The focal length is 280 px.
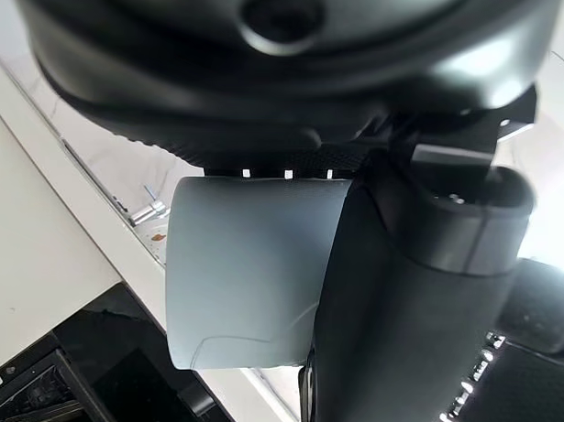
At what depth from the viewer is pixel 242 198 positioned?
0.284ft

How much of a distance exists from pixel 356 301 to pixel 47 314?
45.6 cm

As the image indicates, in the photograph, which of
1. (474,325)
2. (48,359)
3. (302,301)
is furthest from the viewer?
(48,359)

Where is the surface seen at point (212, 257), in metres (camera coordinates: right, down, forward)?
(-0.020, 0.013, 0.080)

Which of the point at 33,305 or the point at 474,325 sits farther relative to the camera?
the point at 33,305

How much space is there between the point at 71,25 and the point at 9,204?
0.515m

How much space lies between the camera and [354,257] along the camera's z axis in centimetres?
6.1

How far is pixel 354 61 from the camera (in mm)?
49

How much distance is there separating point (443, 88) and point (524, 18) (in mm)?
14

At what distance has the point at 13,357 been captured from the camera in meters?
0.347

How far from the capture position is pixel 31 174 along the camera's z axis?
0.440 metres

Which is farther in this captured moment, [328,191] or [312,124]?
[328,191]

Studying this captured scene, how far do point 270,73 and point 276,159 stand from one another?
3.2cm

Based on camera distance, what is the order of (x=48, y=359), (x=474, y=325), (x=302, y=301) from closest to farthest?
(x=474, y=325) → (x=302, y=301) → (x=48, y=359)

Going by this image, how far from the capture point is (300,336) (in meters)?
0.078

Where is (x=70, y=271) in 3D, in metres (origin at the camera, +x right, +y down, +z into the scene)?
(-0.286, 0.083, 0.391)

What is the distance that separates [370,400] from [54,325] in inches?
17.43

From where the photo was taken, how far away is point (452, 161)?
51 mm

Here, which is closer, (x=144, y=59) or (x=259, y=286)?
(x=144, y=59)

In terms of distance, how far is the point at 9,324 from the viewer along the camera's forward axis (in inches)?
14.16

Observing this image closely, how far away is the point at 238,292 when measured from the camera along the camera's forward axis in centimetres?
7.9

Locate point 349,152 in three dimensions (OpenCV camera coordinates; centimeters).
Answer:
(1.8, -1.5, 7.3)

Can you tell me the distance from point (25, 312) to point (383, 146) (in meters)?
0.486
